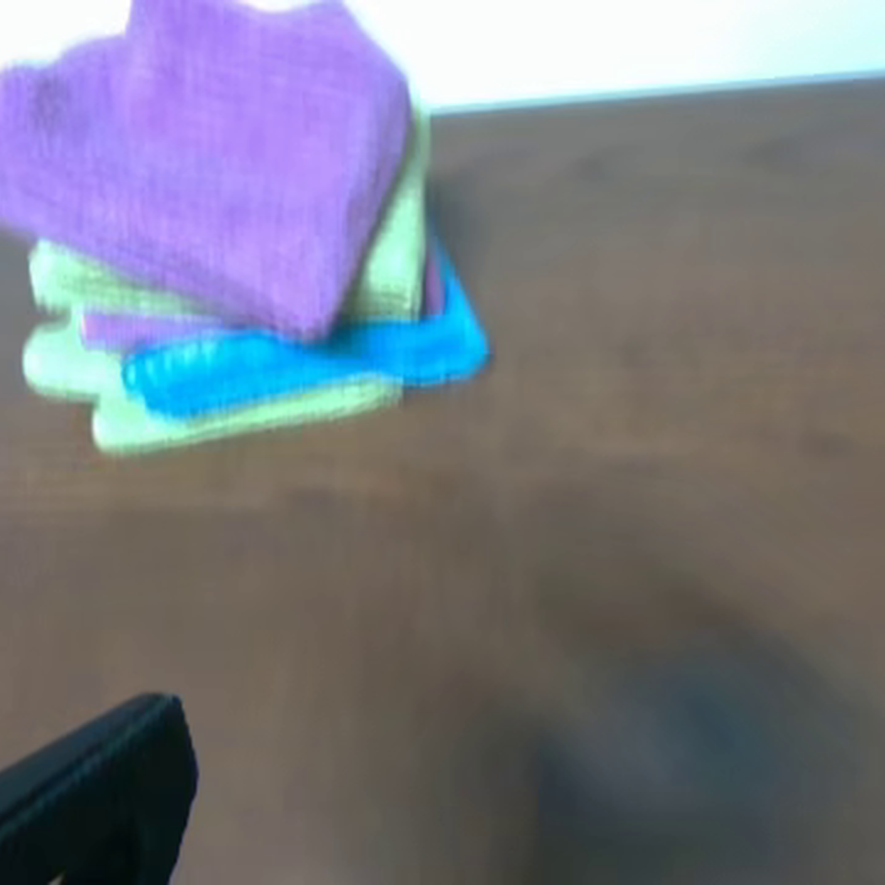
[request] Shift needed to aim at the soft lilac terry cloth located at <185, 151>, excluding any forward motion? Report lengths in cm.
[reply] 13.9 centimetres left, 3.9 centimetres up.
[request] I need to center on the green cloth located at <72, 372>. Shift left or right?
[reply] Left.
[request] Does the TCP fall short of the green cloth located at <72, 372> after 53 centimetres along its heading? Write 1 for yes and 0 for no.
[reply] 0
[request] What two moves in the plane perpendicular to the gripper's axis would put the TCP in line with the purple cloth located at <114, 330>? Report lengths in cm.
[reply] 17.7 centimetres left, 2.9 centimetres down.
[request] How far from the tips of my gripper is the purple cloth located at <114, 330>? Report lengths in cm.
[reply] 30.1 centimetres.
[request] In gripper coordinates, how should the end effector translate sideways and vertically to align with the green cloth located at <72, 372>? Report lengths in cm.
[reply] 21.3 centimetres left, 5.5 centimetres down.
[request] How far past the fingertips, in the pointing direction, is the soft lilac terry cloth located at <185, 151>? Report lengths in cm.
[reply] 25.5 centimetres.
